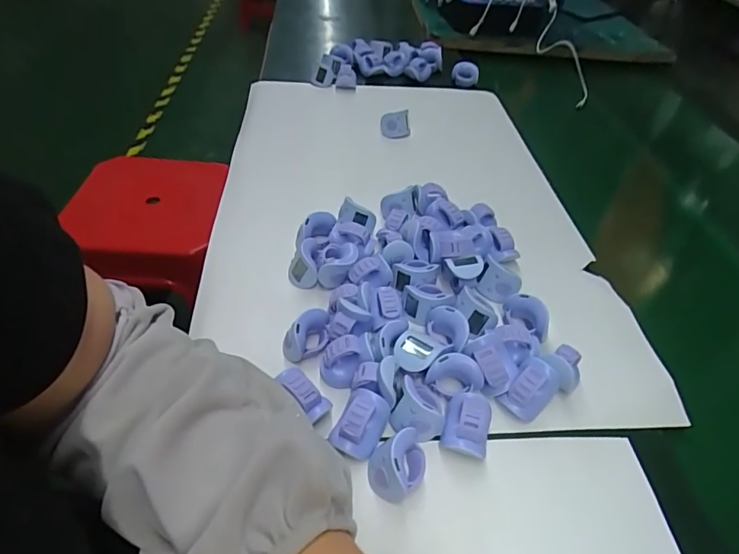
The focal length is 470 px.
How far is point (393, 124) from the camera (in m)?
0.60
